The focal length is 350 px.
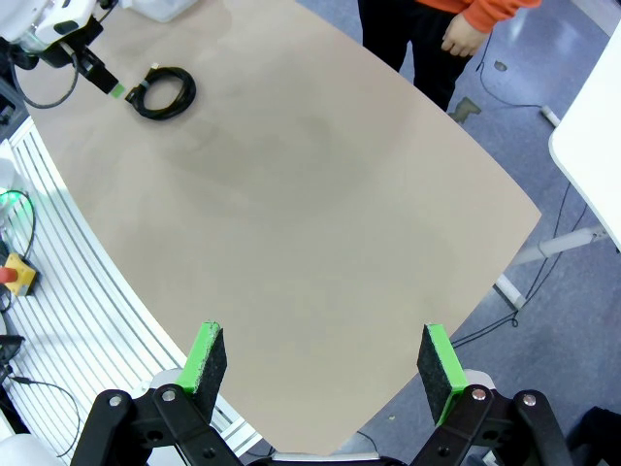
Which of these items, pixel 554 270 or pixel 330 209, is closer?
pixel 330 209

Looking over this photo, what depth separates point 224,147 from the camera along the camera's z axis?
55.9 cm

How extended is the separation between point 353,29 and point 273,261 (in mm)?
1673

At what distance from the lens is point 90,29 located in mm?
341

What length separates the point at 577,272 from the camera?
4.666ft

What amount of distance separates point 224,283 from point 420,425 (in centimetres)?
122.7

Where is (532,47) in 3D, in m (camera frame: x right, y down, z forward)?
(1.417, -1.251, 1.679)

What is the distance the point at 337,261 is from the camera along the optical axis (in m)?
0.525

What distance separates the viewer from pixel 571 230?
1.465 m

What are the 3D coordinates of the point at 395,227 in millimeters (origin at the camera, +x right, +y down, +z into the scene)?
(130, -22, 535)

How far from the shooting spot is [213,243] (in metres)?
0.529

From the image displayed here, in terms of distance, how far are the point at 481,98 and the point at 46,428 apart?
7.282 ft

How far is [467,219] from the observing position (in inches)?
21.18

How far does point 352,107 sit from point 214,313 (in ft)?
1.342

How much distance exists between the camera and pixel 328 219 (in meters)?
0.537

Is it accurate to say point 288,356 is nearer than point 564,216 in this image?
Yes

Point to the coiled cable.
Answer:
(163,92)

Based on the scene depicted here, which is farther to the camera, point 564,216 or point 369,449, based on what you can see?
point 564,216
